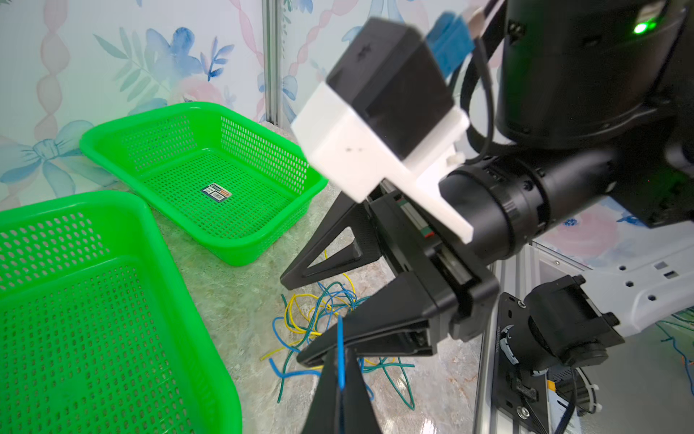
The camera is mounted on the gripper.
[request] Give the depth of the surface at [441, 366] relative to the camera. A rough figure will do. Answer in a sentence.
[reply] The camera sees the surface at [441, 366] at a depth of 14 inches.
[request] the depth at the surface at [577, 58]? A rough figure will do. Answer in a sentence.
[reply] The surface at [577, 58] is at a depth of 4 inches.
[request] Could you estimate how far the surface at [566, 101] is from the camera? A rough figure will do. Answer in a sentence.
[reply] The estimated depth of the surface at [566, 101] from the camera is 4 inches.
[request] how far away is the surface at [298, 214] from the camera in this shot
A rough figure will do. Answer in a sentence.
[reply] The distance from the camera to the surface at [298, 214] is 18 inches.
